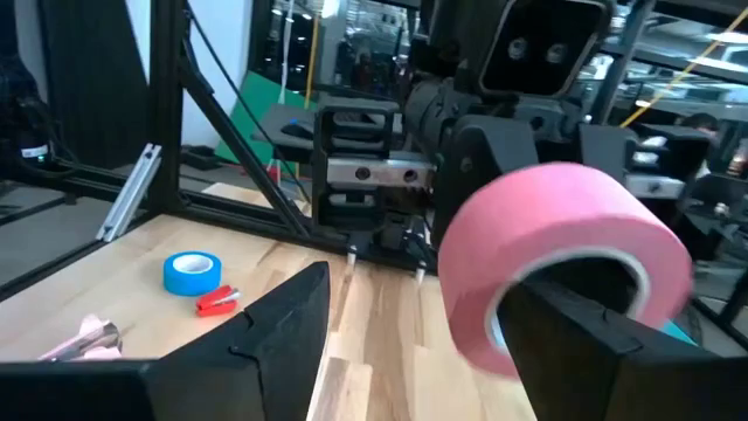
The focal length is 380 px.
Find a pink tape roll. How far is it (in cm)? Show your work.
Pixel: (554, 214)
Endpoints: (444, 298), (662, 224)
Apparent span = sqrt((662 - 444)^2 + (298 - 224)^2) = 230 px
True span: about 5.4 cm
Depth = focal length * true span / apparent span = 380 * 5.4 / 230 = 8.9 cm
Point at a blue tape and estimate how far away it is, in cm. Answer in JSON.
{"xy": [191, 267], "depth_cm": 43.7}
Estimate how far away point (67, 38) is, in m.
1.981
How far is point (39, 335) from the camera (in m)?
0.330
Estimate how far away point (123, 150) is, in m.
2.411
